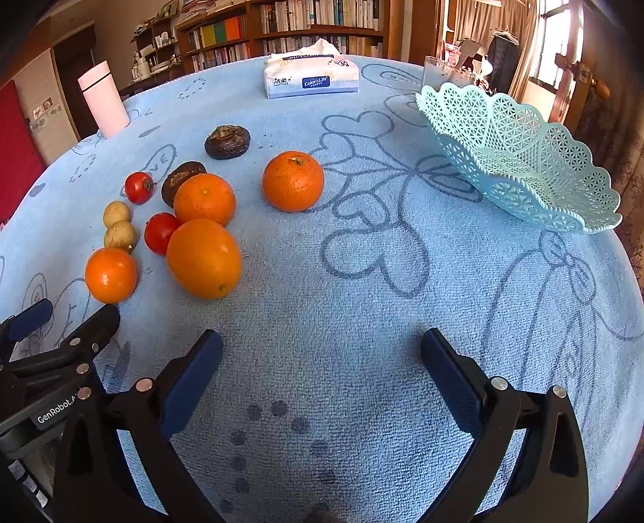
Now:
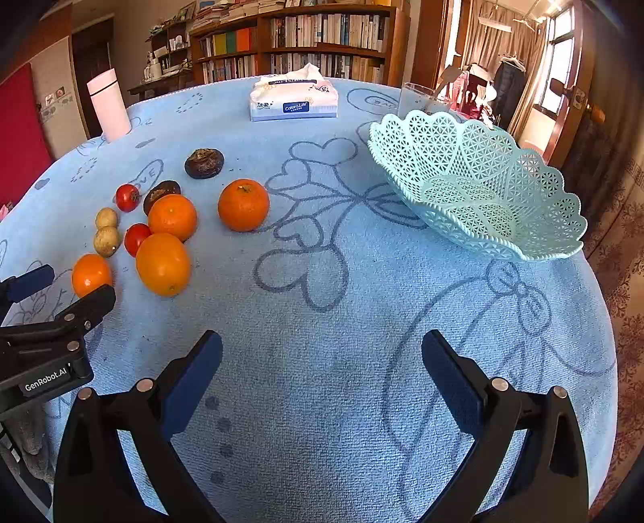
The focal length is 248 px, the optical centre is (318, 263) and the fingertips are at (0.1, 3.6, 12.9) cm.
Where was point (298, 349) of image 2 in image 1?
[392, 343]
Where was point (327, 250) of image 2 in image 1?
[398, 227]
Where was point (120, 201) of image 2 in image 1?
[130, 192]
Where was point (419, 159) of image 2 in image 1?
[456, 131]
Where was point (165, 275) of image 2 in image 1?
[211, 271]
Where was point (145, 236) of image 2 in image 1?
[173, 226]
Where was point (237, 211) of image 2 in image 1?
[290, 187]
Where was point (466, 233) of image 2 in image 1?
[541, 205]
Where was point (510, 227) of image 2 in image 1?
[550, 199]
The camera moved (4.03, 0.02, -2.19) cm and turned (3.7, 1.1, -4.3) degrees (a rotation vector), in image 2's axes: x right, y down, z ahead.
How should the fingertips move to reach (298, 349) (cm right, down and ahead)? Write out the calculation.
In image 1: (392, 343)
Lens distortion: small
Without the rotation = (392, 343) rotated by (-3.7, -1.1, 4.3) degrees = (382, 366)
Shift in x = 382 - 298 = 84 px
Pixels from centre = 382 - 318 = 64 px
Depth = (focal length * move right - pixels from centre * move ahead) / shift = (248 * 4.03 - 64 * (-2.19)) / 84 = (999.44 - (-140.16)) / 84 = 1139.6 / 84 = 13.6 cm
Right of the camera: about -1.2 cm
Down from the camera: about 4.9 cm
From the fingertips = (right, down, depth) - fingertips = (-1.2, 4.9, 13.6) - (0.1, 3.6, 12.9) = (-1.3, 1.3, 0.7) cm
Is that point where the fingertips would close? maybe
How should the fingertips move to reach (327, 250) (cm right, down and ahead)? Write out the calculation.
In image 1: (398, 227)
Lens distortion: small
Without the rotation = (398, 227) rotated by (-3.7, -1.1, 4.3) degrees = (394, 249)
Shift in x = 394 - 327 = 67 px
Pixels from centre = 394 - 318 = 76 px
Depth = (focal length * move right - pixels from centre * move ahead) / shift = (248 * 4.03 - 76 * (-2.19)) / 67 = (999.44 - (-166.44)) / 67 = 1165.88 / 67 = 17.4 cm
Right of the camera = (x - centre x) * depth / focal length = (327 - 318) * 17.4 / 248 = 0.6 cm
Down from the camera = (y - centre y) * depth / focal length = (250 - 263) * 17.4 / 248 = -0.9 cm
From the fingertips = (right, down, depth) - fingertips = (0.6, -0.9, 17.4) - (0.1, 3.6, 12.9) = (0.5, -4.5, 4.5) cm
Is that point where the fingertips would close? no
